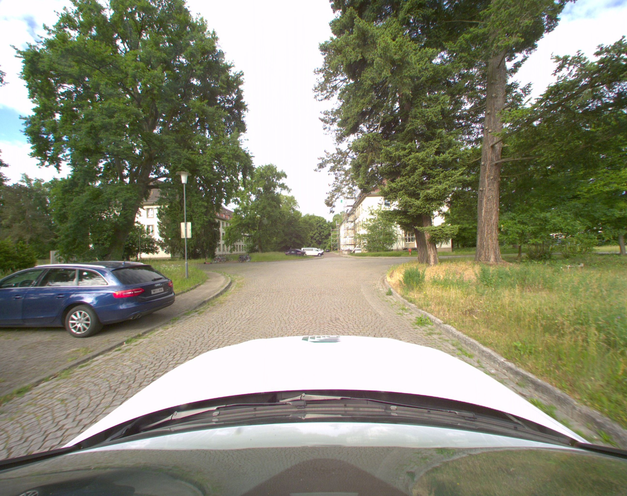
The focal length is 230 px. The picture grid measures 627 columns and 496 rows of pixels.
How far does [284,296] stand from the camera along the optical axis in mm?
7792

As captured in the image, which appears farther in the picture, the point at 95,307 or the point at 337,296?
the point at 337,296

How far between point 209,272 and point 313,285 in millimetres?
11866

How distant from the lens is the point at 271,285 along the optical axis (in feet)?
33.8

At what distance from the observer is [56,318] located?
15.4 ft

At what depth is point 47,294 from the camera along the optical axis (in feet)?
15.5

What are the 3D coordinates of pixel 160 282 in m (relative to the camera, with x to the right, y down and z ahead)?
(-3.76, 0.86, 5.61)

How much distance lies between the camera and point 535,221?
1031 cm

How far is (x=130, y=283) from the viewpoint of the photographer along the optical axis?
502 centimetres

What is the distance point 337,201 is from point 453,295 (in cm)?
1200

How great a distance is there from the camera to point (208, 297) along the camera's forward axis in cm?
805

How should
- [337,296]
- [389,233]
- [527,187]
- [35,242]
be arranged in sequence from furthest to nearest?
[35,242]
[389,233]
[527,187]
[337,296]

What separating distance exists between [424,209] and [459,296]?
258 inches

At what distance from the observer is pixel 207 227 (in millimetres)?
38373

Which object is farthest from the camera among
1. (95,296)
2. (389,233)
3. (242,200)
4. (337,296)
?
(242,200)

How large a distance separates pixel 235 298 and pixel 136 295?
10.9 ft

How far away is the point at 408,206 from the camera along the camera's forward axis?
12.0 m

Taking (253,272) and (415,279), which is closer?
(415,279)

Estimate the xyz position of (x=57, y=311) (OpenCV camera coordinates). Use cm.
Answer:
(-525, 129, 473)

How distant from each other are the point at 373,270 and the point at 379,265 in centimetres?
388

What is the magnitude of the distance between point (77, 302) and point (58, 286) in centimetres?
60

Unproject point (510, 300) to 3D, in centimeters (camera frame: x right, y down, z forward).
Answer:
(382, 105, 465)

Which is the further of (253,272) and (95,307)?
(253,272)
